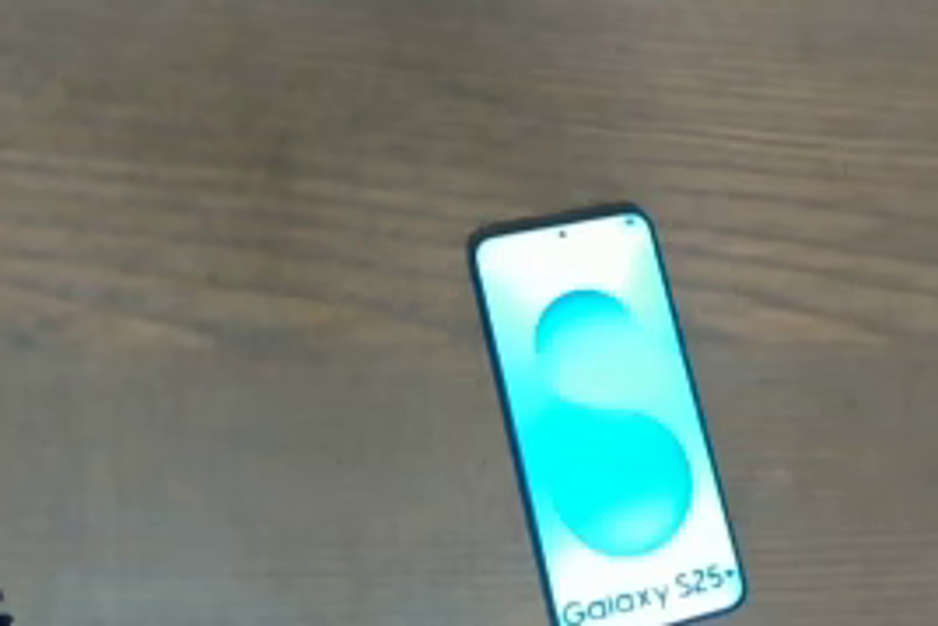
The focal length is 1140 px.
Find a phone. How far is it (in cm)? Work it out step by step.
Position in the image: (638, 568)
Edges: (512, 444), (699, 396)
Size in pixels = sqrt((699 - 512)^2 + (444 - 396)^2) = 193 px
Actual size: about 7.5 cm
Distance from the camera = focal length * actual size / size in pixels = 1140 * 7.5 / 193 = 44.3 cm
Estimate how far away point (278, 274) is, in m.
0.426
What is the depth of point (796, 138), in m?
0.489
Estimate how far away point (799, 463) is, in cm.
45.0
